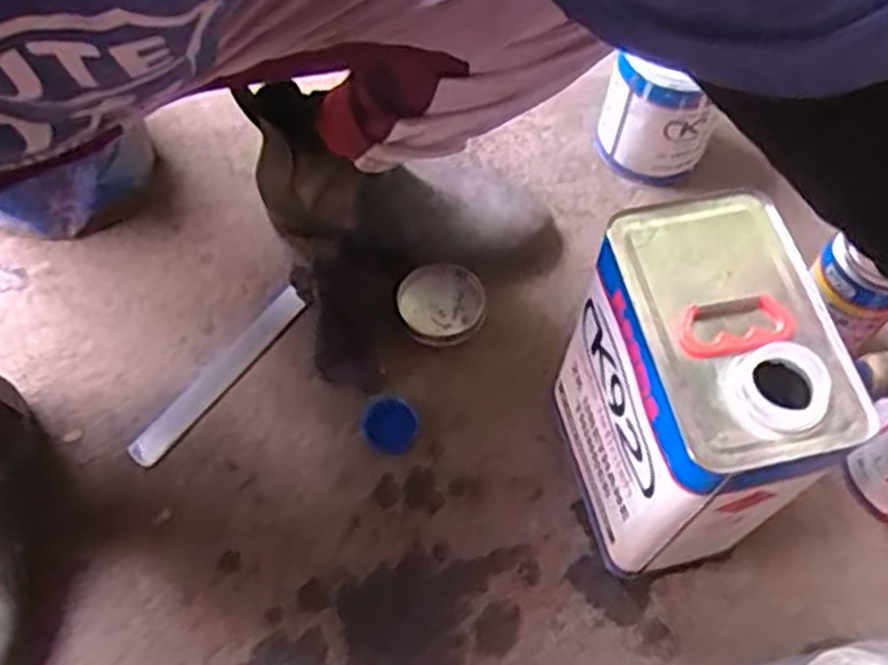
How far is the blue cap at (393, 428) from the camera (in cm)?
69.8
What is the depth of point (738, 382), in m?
0.52
